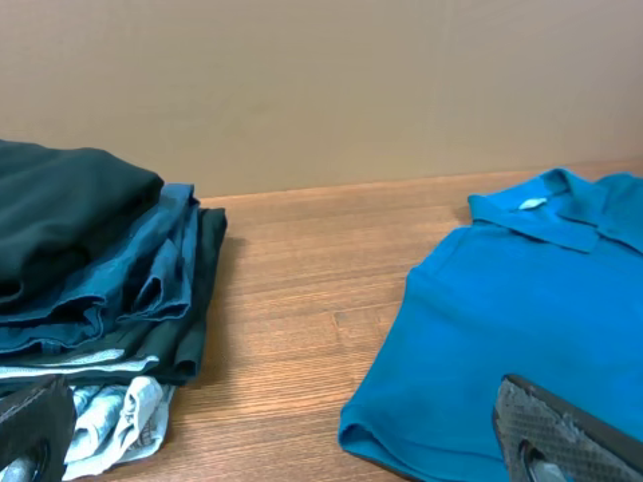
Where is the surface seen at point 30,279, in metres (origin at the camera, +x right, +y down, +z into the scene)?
(-0.182, 0.024, 0.256)

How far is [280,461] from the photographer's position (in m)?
0.262

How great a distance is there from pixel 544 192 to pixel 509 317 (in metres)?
0.251

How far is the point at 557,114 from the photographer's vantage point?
0.633 metres

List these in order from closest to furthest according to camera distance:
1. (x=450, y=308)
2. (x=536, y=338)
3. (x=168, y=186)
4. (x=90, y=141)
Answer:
1. (x=536, y=338)
2. (x=450, y=308)
3. (x=168, y=186)
4. (x=90, y=141)

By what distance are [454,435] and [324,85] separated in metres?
0.423

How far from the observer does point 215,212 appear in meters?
0.452

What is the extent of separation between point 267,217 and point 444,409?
31.9 centimetres

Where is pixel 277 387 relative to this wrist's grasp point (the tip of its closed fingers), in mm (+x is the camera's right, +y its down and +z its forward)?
(-23, 72, 216)

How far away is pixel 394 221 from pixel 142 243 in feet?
0.992

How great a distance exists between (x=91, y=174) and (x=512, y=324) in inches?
14.57

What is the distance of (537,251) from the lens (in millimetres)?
465

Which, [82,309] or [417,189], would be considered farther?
[417,189]

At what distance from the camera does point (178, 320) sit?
29.7 cm

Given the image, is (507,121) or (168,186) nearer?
(168,186)

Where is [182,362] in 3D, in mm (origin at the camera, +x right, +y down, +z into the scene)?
(-90, 78, 274)

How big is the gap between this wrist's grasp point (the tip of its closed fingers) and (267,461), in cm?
19.6

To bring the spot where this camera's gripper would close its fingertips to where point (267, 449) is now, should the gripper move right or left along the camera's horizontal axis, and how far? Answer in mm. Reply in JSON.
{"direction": "left", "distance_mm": 26}

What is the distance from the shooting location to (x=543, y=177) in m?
0.577

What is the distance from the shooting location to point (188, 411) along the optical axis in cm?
29.3

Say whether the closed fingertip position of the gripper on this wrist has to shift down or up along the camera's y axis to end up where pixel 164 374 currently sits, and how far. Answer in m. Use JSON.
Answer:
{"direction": "down", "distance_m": 0.052}

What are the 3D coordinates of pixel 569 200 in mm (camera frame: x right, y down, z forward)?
(301, -50, 550)

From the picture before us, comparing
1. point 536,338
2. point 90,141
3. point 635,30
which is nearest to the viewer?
point 536,338

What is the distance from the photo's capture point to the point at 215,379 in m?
0.318

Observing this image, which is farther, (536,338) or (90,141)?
(90,141)

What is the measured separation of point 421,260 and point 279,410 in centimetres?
22.6

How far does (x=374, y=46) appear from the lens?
1.751 ft
